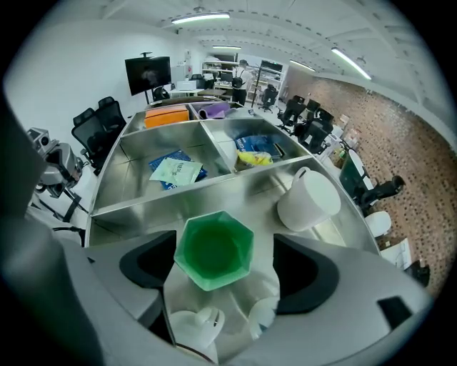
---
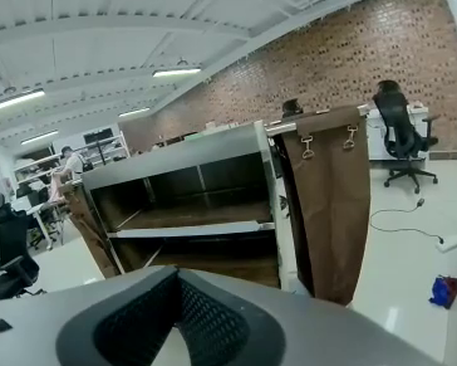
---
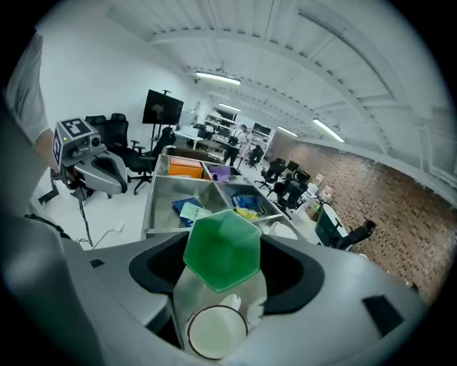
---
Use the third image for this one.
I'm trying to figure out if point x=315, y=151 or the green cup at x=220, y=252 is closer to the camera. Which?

the green cup at x=220, y=252

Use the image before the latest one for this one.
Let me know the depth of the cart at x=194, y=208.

34.2 inches

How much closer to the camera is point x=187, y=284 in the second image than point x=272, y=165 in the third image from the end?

3.2 inches

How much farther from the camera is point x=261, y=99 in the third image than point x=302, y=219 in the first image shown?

119.9 inches

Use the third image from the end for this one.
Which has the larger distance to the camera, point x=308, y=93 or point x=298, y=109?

point x=308, y=93

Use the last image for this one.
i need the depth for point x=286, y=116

141.8 inches

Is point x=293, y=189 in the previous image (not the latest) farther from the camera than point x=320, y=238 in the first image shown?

yes

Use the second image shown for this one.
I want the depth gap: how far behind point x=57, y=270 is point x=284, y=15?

44.0 inches

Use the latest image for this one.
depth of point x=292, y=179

77.8 inches

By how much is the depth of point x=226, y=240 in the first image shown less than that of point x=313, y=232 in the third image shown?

84.5 inches

